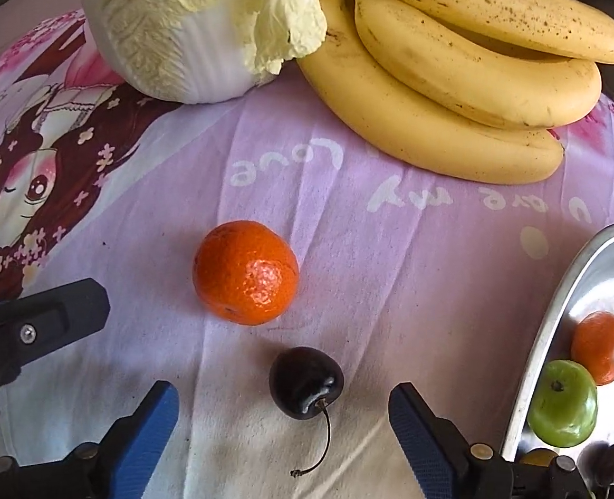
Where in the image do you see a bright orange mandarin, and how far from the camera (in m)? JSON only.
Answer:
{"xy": [246, 279], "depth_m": 0.104}

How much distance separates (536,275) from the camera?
0.429 ft

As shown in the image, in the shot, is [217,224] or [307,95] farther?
[307,95]

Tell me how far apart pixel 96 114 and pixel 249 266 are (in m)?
0.173

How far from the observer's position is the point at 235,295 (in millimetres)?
105

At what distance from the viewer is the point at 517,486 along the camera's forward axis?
2.08 inches

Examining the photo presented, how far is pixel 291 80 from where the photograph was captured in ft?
0.562

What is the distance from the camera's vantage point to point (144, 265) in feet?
0.447

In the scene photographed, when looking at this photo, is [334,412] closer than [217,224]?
Yes

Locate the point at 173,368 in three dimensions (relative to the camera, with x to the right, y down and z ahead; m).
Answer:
(-0.057, 0.050, 0.122)

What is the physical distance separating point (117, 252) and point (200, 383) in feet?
0.249

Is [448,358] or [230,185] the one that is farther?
[230,185]

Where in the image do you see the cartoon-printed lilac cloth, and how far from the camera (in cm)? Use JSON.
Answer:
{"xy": [380, 252], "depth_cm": 13.7}

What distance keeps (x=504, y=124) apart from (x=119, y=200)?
193 millimetres

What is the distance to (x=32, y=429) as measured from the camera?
0.107 meters

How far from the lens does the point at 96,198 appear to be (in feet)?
0.492

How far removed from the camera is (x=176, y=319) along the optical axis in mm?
128

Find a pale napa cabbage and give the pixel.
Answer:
(190, 3)

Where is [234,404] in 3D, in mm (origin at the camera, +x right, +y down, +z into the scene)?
(-29, 62, 118)

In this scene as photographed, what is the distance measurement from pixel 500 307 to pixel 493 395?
39 millimetres
